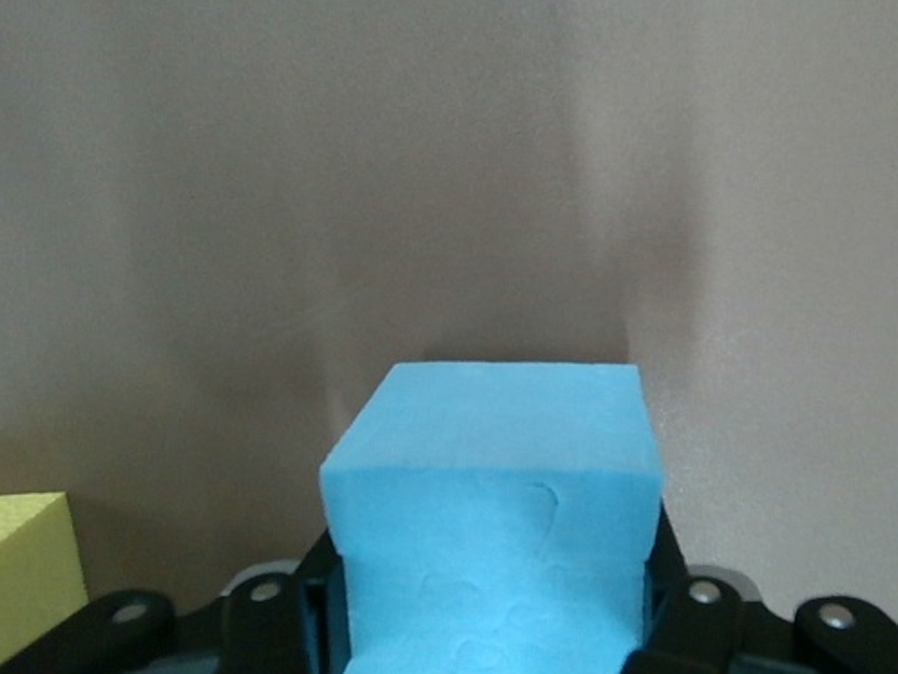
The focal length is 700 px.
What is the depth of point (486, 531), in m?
0.122
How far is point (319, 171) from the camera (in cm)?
17.3
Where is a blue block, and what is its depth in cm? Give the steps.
Position in the image: (493, 488)
Opposite edges: (332, 538), (652, 538)
Size in pixels = 652 - 332 = 320 px
Physical size ≈ 5.6 cm
Distance from the camera = focal length · physical size / size in pixels = 700 · 5.6 / 320 = 12.2 cm
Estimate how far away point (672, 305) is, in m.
0.181
